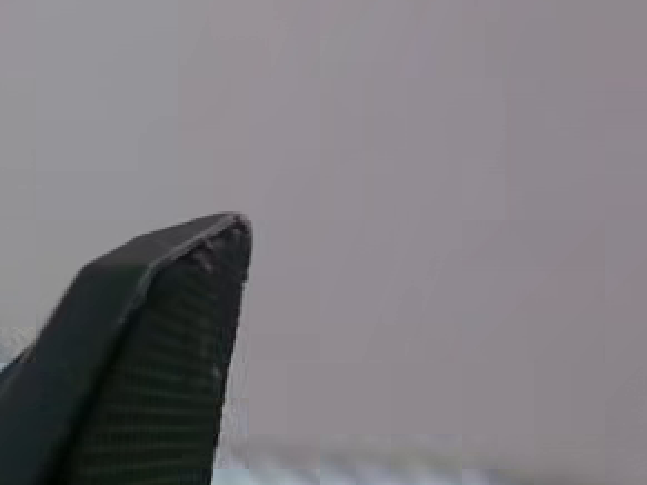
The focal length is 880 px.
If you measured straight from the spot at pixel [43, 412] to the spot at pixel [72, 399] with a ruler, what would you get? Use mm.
The distance is about 2 mm.
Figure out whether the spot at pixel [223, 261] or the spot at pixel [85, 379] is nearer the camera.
The spot at pixel [85, 379] is closest.
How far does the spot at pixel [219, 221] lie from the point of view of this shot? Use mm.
96 mm from the camera.
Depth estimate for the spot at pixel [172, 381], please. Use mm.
The spot at pixel [172, 381] sits about 79 mm away.
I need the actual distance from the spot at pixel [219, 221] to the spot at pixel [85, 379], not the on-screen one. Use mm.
33 mm or so.
